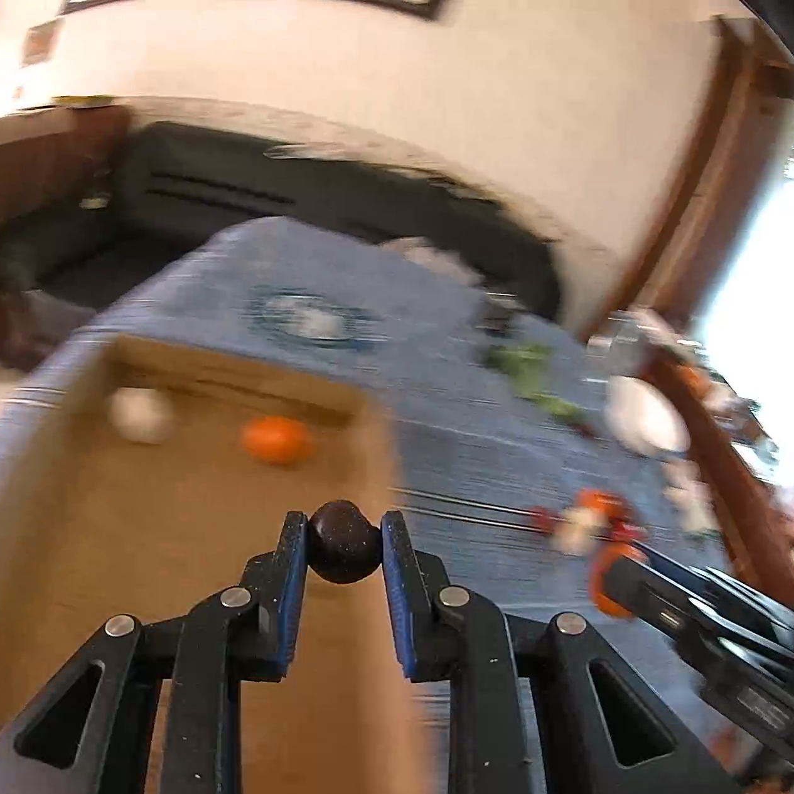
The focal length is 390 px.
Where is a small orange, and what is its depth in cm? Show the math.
Position in the image: (278, 440)
Edges: (242, 434), (311, 446)
Apparent span = √((311 - 242)² + (446 - 434)²) = 70 px
Real span ≈ 4.7 cm
Distance = focal length · real span / apparent span = 390 · 4.7 / 70 = 26.2 cm
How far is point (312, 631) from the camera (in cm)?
18.0
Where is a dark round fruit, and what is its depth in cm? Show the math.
Position in the image: (344, 550)
Edges: (343, 499), (345, 584)
Apparent span = √((345 - 343)² + (584 - 499)²) = 85 px
Real span ≈ 2.7 cm
Distance = focal length · real span / apparent span = 390 · 2.7 / 85 = 12.4 cm
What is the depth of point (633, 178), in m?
1.081
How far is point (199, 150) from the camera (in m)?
1.106
